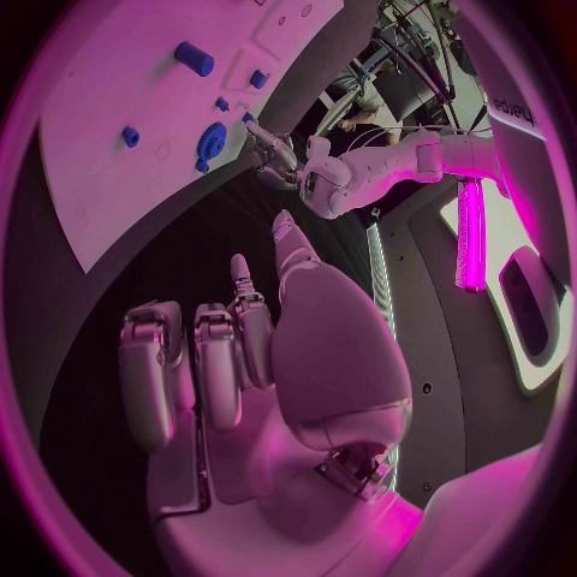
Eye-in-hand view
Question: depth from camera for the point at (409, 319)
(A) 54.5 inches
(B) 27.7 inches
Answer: A

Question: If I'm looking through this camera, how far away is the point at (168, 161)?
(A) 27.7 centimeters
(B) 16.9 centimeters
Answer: B

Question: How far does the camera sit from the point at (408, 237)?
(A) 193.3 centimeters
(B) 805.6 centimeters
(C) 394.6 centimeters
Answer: A

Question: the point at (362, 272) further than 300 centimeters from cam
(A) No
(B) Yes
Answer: A

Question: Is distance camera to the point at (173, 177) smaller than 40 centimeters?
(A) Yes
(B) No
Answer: A

